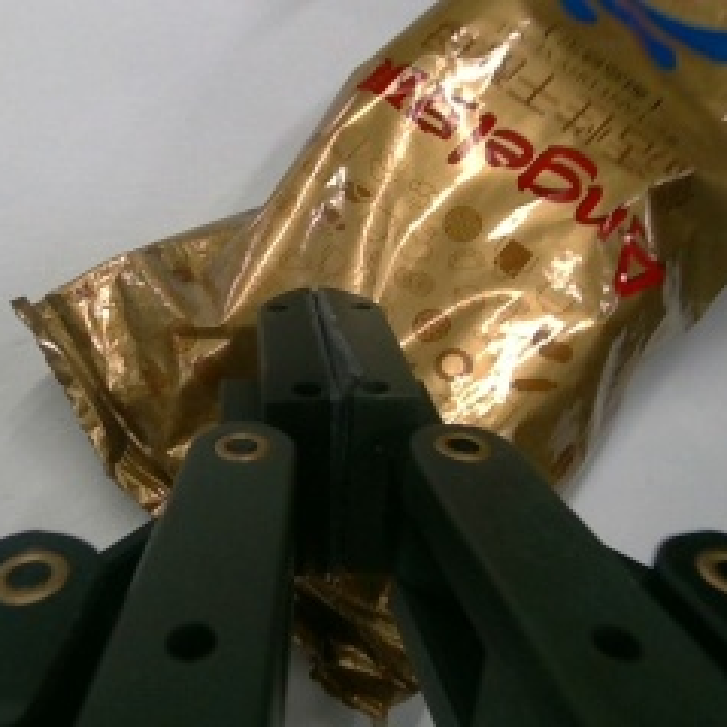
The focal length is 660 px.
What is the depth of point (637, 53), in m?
0.121
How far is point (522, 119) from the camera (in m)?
0.114
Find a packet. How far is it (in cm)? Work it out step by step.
Location: (570, 149)
Opposite edges: (380, 52), (619, 391)
Apparent size = √((619 − 380)² + (391 − 52)²) = 415 px
Real size ≈ 7.4 cm
Distance from the camera = focal length × real size ÷ apparent size = 660 × 7.4 ÷ 415 = 11.8 cm
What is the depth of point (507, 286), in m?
0.107
